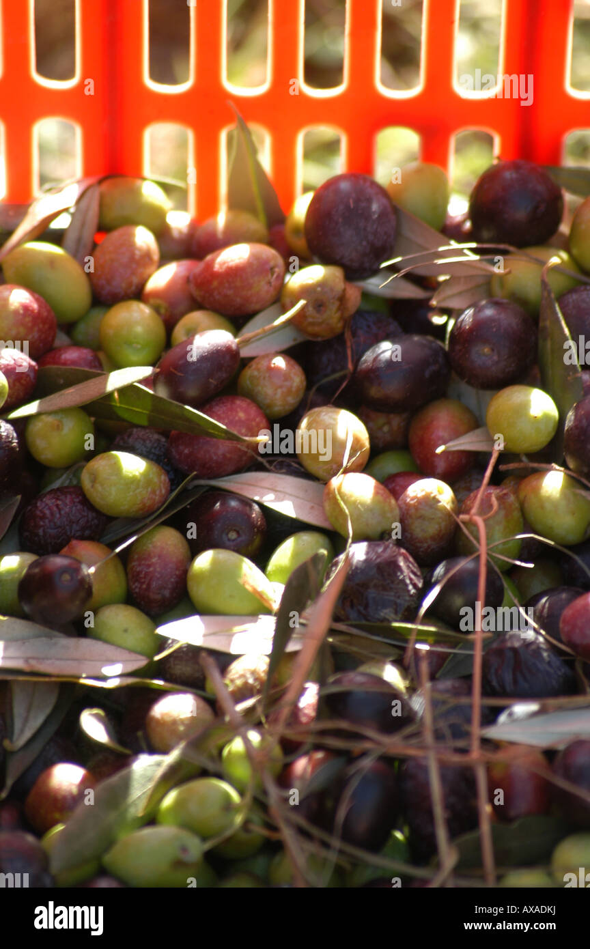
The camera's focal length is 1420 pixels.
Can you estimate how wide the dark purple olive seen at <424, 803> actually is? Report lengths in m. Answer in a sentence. To grasp the dark purple olive seen at <424, 803>, the gripper must open about 0.016 m.
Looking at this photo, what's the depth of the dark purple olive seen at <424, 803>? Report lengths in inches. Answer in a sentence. The z-distance from the camera to the dark purple olive seen at <424, 803> is 11.2 in.
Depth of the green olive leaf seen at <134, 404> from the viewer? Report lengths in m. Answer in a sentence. The range from the camera to the green olive leaf seen at <134, 404> is 0.344 m.
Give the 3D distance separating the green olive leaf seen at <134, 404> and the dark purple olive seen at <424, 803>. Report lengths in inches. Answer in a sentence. The direct distance between the green olive leaf seen at <134, 404> and the dark purple olive seen at <424, 803> works out to 4.7 in.
